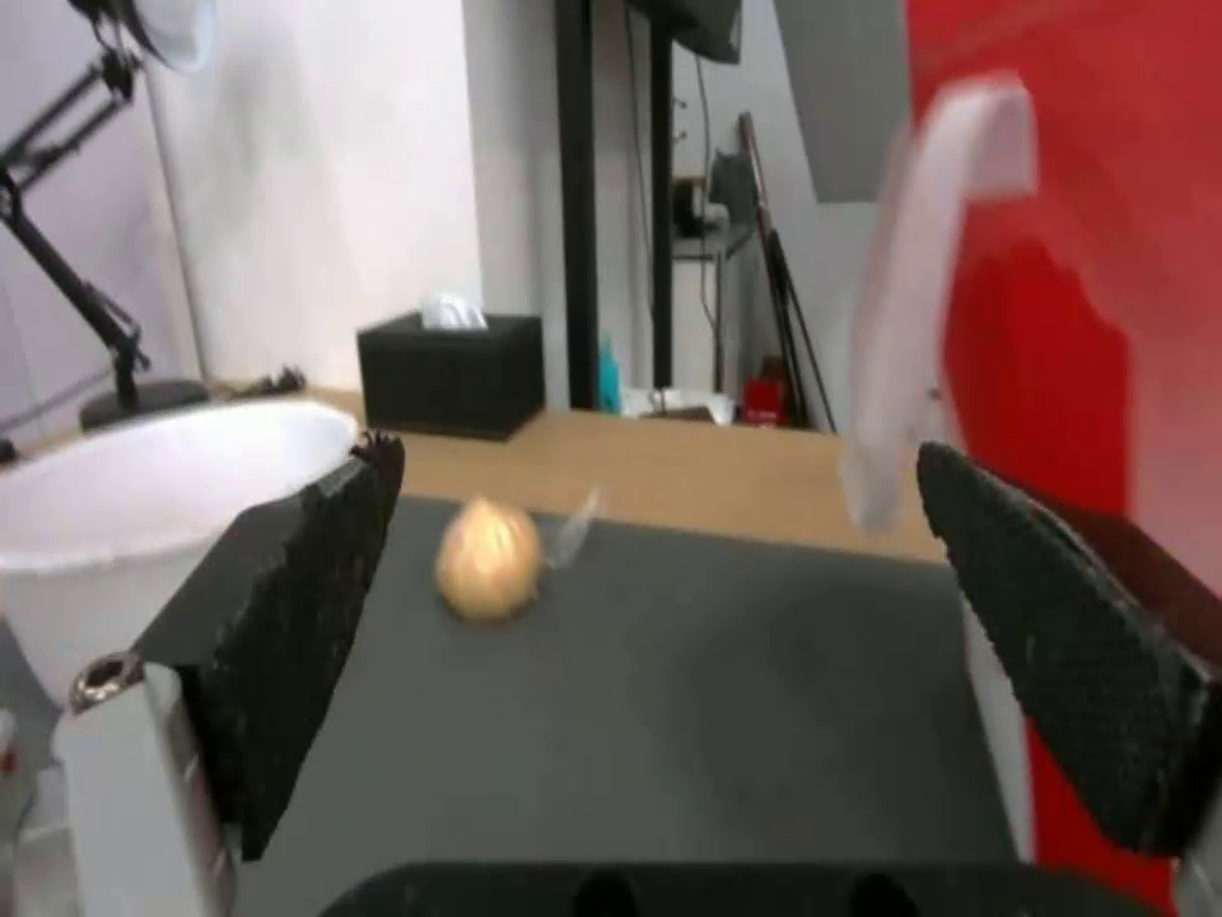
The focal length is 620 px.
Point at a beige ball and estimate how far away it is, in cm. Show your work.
Position in the image: (489, 575)
Edge pixels: (439, 546), (537, 579)
Size in pixels = √((537 - 439)² + (579 - 546)²) = 103 px
Actual size ≈ 7.3 cm
Depth = focal length × actual size / size in pixels = 620 × 7.3 / 103 = 43.9 cm
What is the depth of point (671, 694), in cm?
38.9
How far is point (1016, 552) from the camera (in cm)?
9.7
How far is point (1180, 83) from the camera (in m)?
0.142
